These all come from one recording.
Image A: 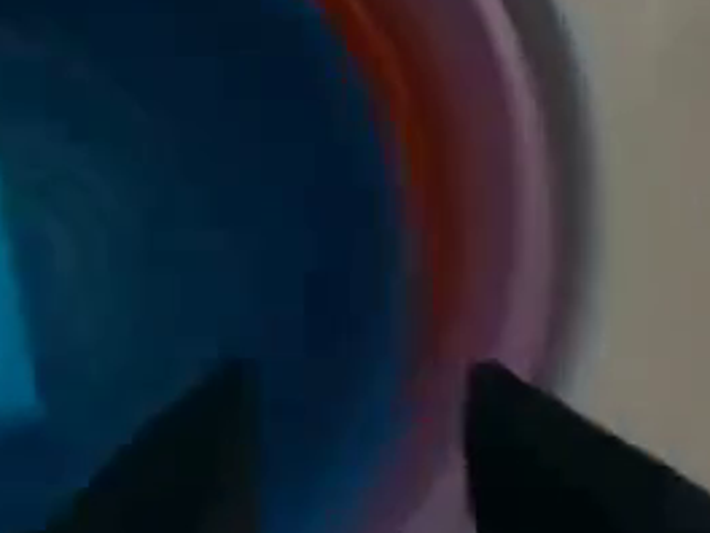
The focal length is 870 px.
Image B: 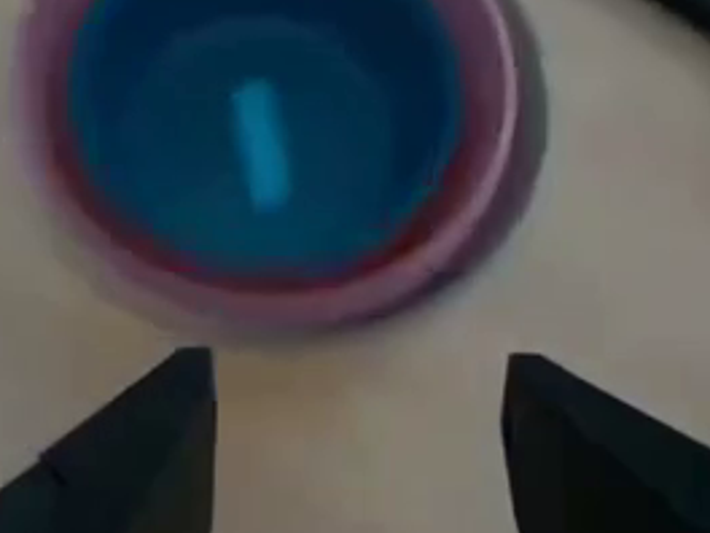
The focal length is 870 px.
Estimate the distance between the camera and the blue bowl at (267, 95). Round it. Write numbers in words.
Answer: thirty centimetres
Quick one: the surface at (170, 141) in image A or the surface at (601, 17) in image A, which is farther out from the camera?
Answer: the surface at (601, 17) in image A
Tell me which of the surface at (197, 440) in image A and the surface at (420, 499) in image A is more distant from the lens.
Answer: the surface at (420, 499) in image A
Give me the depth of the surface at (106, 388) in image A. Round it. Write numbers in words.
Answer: sixteen centimetres
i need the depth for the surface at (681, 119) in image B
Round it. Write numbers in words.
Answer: thirty-nine centimetres
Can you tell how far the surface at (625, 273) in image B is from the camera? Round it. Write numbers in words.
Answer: thirty-six centimetres
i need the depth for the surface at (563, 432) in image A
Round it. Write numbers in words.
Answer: eight centimetres
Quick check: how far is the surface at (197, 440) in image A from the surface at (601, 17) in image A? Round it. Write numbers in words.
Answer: twenty centimetres
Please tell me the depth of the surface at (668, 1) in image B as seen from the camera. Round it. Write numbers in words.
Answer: forty centimetres
